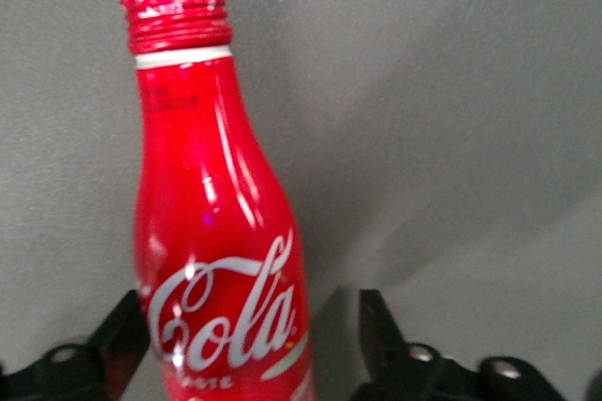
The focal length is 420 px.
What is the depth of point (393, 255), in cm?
16.4
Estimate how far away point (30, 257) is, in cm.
15.1
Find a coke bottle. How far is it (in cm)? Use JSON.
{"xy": [214, 256], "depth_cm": 10.7}
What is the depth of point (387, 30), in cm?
14.4
